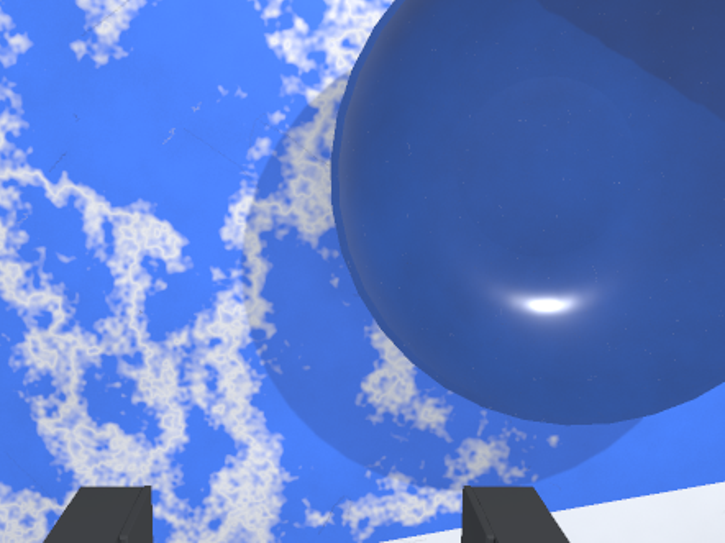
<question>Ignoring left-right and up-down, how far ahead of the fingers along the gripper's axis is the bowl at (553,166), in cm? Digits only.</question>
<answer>16.5</answer>
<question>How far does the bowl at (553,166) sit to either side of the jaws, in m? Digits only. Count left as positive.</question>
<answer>-0.108</answer>
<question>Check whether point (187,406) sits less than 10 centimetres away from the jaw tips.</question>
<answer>nope</answer>
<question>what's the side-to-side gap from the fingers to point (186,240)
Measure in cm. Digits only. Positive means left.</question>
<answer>+5.5</answer>
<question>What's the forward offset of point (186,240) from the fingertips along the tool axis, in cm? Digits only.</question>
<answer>17.0</answer>
